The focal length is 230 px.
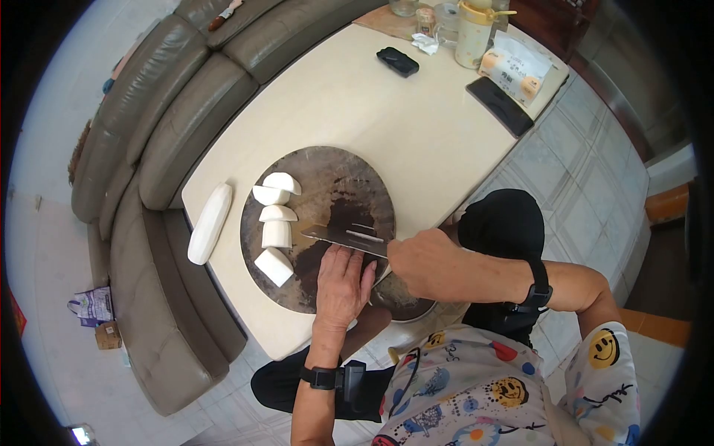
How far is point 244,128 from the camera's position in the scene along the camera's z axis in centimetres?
52.2

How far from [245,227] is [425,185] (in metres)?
0.365

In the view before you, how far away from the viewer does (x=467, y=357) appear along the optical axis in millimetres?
307

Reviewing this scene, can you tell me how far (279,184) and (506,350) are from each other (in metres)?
0.488

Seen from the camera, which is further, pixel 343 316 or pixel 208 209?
pixel 208 209

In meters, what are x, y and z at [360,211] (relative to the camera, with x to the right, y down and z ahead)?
(0.009, -0.040, 0.382)

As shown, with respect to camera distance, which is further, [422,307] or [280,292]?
[422,307]

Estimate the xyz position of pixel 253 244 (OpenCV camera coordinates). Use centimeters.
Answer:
(-20.5, 1.9, 42.7)

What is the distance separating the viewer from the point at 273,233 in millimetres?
391

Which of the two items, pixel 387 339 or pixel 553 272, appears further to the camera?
pixel 387 339

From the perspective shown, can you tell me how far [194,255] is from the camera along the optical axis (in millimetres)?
461

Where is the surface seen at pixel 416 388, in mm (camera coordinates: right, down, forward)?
(99, 247, 300)

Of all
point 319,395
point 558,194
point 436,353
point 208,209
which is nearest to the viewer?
point 319,395

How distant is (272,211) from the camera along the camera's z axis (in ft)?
1.209

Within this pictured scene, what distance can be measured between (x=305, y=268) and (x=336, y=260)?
0.309 feet

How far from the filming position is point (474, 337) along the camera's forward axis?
33.6cm

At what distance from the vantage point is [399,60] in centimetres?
40.3

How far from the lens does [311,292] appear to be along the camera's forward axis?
15.39 inches

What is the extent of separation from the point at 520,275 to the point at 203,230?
59.3 cm

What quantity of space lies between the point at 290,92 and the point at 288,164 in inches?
9.78

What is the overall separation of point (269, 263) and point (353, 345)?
373 mm

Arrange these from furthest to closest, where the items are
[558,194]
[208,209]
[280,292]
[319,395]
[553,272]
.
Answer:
[558,194], [208,209], [280,292], [319,395], [553,272]

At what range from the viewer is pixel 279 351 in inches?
17.32
